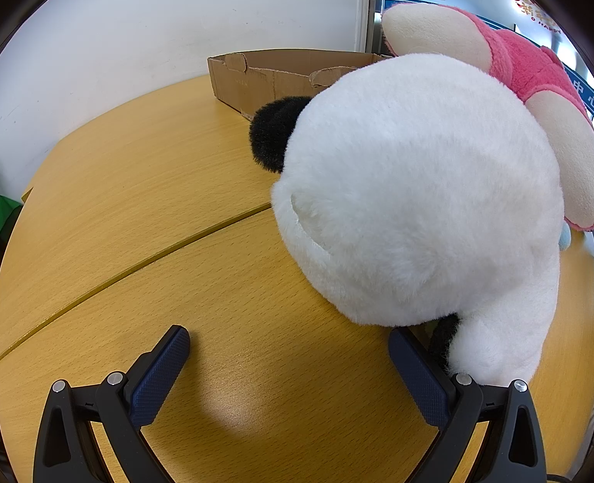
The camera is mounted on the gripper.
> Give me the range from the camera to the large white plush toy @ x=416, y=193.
5.5 cm
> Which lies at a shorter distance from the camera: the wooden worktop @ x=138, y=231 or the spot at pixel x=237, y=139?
the wooden worktop @ x=138, y=231
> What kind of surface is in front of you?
A wooden tabletop
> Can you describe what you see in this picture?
A black and white plush toy sits between your gripper and a pink and cream plush toy on a wooden table, with an open cardboard box behind.
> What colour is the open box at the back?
Brown
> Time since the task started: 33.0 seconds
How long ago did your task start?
33.0 seconds
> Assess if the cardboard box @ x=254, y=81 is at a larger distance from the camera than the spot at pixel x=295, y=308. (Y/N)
Y
